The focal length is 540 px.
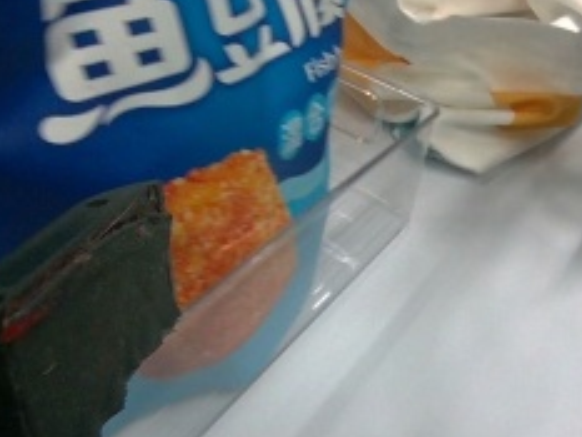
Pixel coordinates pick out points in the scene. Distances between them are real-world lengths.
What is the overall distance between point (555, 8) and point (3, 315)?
19.67 inches

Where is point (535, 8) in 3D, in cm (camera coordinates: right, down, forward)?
(22.6, -19.5, 46.4)

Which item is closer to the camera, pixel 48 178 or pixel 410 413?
pixel 48 178

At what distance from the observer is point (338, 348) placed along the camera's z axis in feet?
0.82

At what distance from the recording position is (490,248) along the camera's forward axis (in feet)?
0.97

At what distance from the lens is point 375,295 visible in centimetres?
27.1

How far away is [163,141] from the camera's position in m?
0.15

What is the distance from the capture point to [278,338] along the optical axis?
243 millimetres

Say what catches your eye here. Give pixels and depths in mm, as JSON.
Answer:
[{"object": "bag", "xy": [138, 48], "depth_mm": 143}]

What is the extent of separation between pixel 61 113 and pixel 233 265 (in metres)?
0.08

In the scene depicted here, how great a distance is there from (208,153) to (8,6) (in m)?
0.06

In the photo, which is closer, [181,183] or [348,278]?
[181,183]

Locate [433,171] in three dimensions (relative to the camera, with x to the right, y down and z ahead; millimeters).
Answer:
(94, -31, 346)

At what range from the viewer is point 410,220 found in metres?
0.31

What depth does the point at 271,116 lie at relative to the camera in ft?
0.58

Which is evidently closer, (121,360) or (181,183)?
(121,360)

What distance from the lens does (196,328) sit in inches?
7.26

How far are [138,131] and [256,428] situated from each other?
0.13 meters
